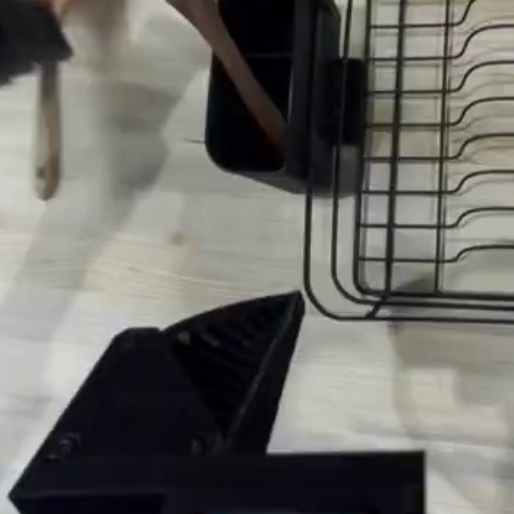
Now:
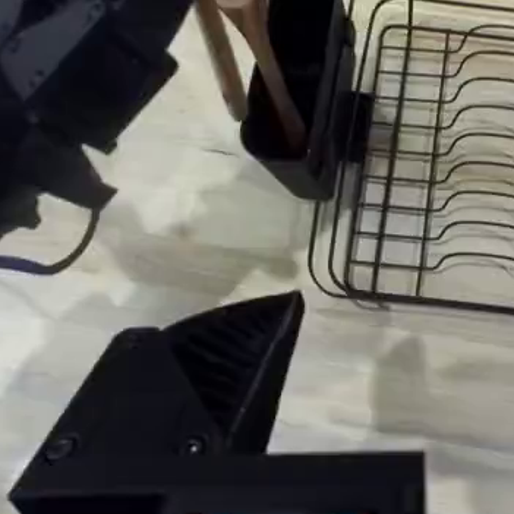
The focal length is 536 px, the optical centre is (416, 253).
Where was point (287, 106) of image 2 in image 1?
[259, 98]
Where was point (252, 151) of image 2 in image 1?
[224, 165]
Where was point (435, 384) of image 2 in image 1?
[463, 385]
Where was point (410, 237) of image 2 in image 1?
[424, 226]
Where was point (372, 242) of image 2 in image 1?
[381, 235]
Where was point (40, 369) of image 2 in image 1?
[52, 395]
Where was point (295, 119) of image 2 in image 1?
[270, 111]
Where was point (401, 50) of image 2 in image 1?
out of view
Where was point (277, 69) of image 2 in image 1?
[239, 56]
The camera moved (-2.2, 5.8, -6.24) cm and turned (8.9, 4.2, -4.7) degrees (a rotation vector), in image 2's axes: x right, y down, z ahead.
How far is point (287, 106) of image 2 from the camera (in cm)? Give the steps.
Match in image 1: (259, 98)
Lens distortion: small
Without the rotation = (259, 98) rotated by (-8.9, -4.2, 4.7) degrees = (231, 169)
Parallax in y = 169 - 106 = 63 px
Pixels from centre = 169 - 253 = -84 px
Depth = (focal length * move down - pixels from centre * move ahead) / parallax = (536 * 5.8 - (-84) * (-6.24)) / 63 = (3108.8 - 524.16) / 63 = 2584.64 / 63 = 41.0 cm
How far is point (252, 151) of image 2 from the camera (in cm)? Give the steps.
Match in image 1: (224, 165)
Lens distortion: small
Without the rotation = (224, 165) rotated by (-8.9, -4.2, 4.7) degrees = (186, 230)
Parallax in y = 230 - 151 = 79 px
Pixels from centre = 230 - 253 = -23 px
Depth = (focal length * move down - pixels from centre * move ahead) / parallax = (536 * 5.8 - (-23) * (-6.24)) / 79 = (3108.8 - 143.52) / 79 = 2965.28 / 79 = 37.5 cm
